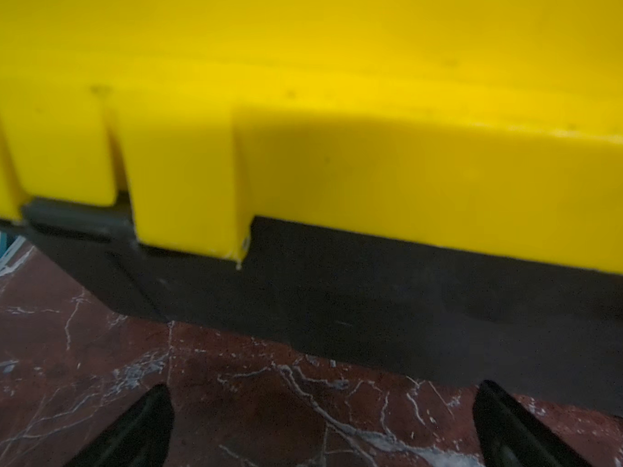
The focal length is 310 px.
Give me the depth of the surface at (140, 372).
approx. 17.8 cm
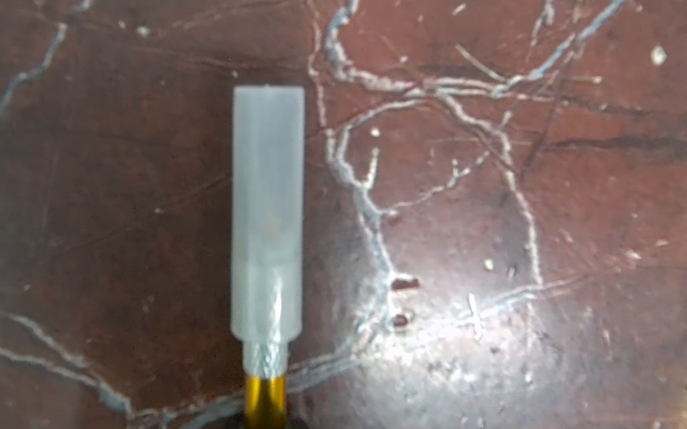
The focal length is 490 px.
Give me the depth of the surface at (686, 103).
approx. 10.7 cm
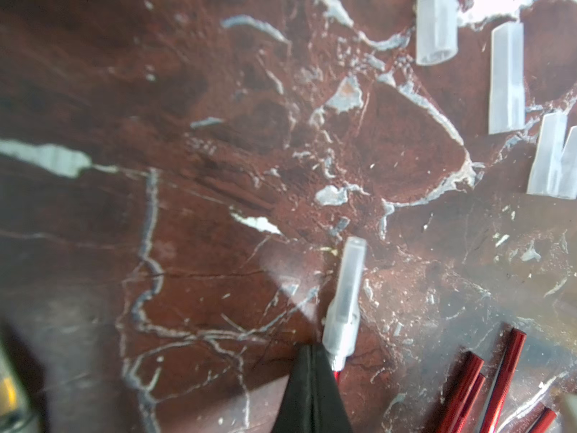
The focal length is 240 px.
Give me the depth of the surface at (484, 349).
approx. 14.9 cm
